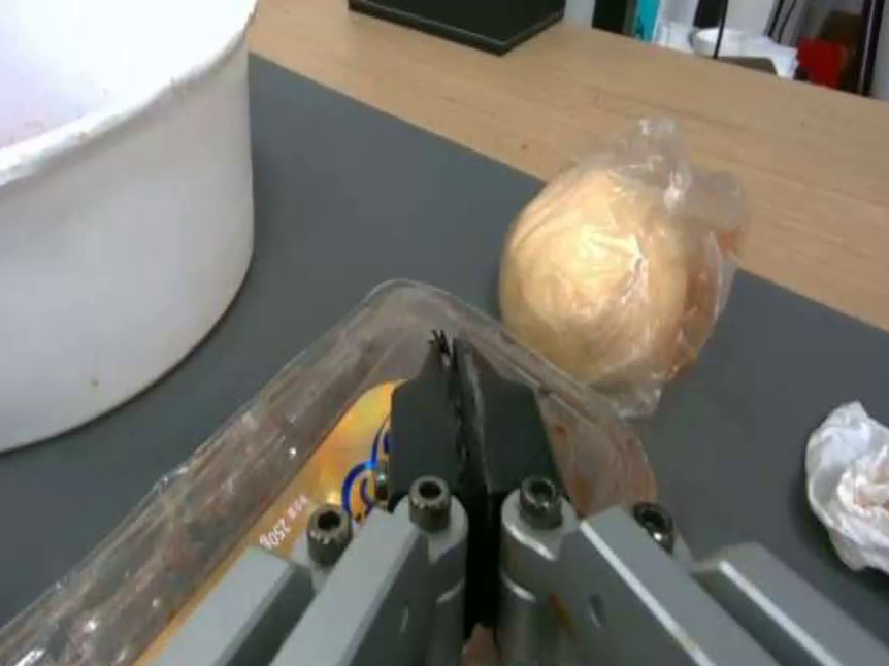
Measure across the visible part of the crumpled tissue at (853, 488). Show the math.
Actual span ≈ 5.9 cm
Edge pixels: (853, 401), (853, 569)
Apparent span = 569 - 401 = 168 px
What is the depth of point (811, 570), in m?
0.162
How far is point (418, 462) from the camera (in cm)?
10.6
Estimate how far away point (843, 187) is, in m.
0.308
